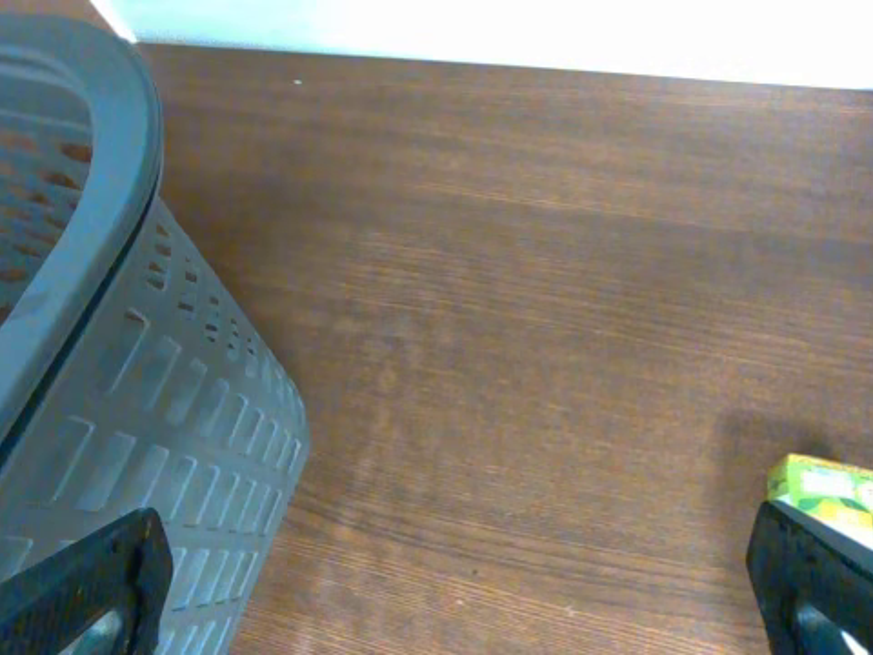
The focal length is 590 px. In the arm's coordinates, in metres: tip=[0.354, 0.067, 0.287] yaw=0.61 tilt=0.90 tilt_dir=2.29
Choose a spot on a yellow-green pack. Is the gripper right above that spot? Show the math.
Yellow-green pack: at (839, 492)
Going straight down, the gripper lands at: (525, 589)
Gap right in the picture ≈ 0.173 m
Gap up in the picture ≈ 0.047 m
Picture right, in the arm's axes = (cos(yaw), sin(yaw)) = (cos(0.61), sin(0.61)) = (0.820, 0.573)
Picture up, in the arm's axes = (-sin(yaw), cos(yaw)) = (-0.573, 0.820)
Move = gap right × picture right + gap up × picture up = 0.173 × (0.820, 0.573) + 0.047 × (-0.573, 0.820) = (0.115, 0.138) m
Target = tip + move = (0.354, 0.067) + (0.115, 0.138) = (0.469, 0.205) m
Length of the move = √(0.115² + 0.138²) = 0.180 m
Lined up (within 0.02 m)? 0.180 ≥ 0.02, so no
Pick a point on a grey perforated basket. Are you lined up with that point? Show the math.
Grey perforated basket: at (88, 392)
Going straight down, the gripper lands at: (525, 589)
Gap right in the picture ≈ -0.118 m
Gap up in the picture ≈ 0.046 m
Picture right, in the arm's axes = (cos(yaw), sin(yaw)) = (cos(0.61), sin(0.61)) = (0.820, 0.573)
Picture up, in the arm's axes = (-sin(yaw), cos(yaw)) = (-0.573, 0.820)
Move = gap right × picture right + gap up × picture up = -0.118 × (0.820, 0.573) + 0.046 × (-0.573, 0.820) = (-0.123, -0.030) m
Target = tip + move = (0.354, 0.067) + (-0.123, -0.030) = (0.231, 0.037) m
Length of the move = √((-0.123)² + (-0.030)²) = 0.127 m
Lined up (within 0.02 m)? 0.127 ≥ 0.02, so no
